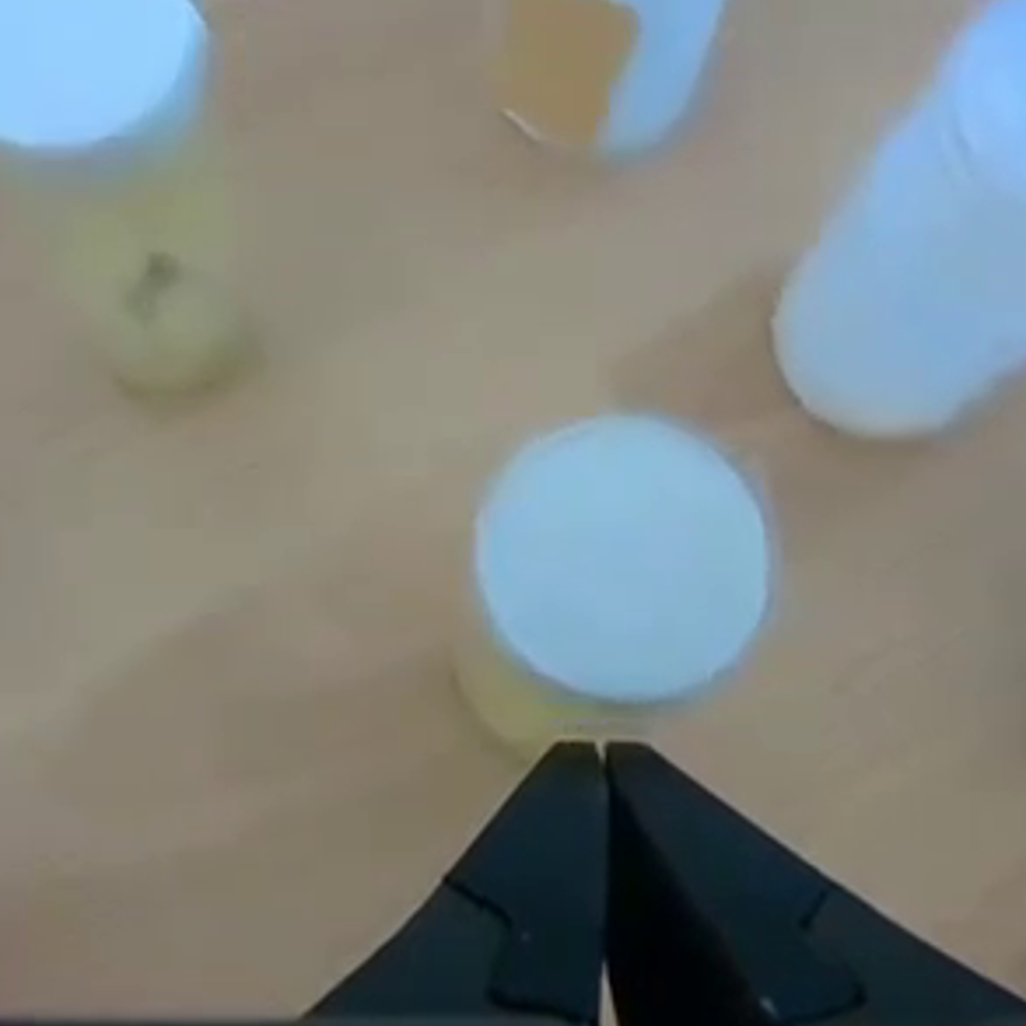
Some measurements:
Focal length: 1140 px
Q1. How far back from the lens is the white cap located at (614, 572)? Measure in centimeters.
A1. That's 10.0 centimeters.

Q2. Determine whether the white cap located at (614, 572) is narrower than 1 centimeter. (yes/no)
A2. No.

